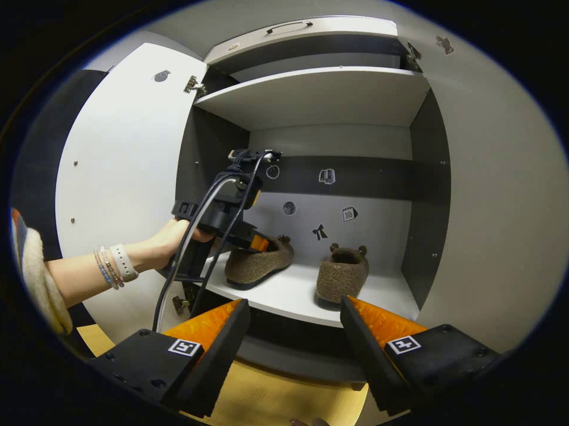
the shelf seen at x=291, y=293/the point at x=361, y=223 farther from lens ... point at x=361, y=223
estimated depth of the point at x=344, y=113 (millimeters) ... 392
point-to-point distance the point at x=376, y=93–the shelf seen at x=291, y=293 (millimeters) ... 471
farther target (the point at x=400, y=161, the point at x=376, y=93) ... point at x=400, y=161
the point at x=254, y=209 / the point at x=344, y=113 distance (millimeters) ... 410
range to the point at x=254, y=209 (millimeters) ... 586
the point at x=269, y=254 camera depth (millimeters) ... 363
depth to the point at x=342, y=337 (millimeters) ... 373
